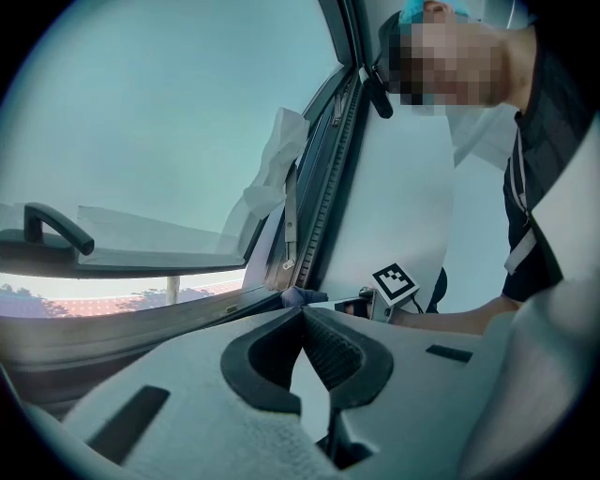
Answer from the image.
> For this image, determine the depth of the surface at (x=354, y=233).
31.2 cm.
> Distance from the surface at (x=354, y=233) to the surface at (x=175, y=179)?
36.0 cm.
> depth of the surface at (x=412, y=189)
25.5 cm.
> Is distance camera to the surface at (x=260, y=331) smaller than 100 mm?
Yes.
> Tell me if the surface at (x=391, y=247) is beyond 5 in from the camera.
Yes.
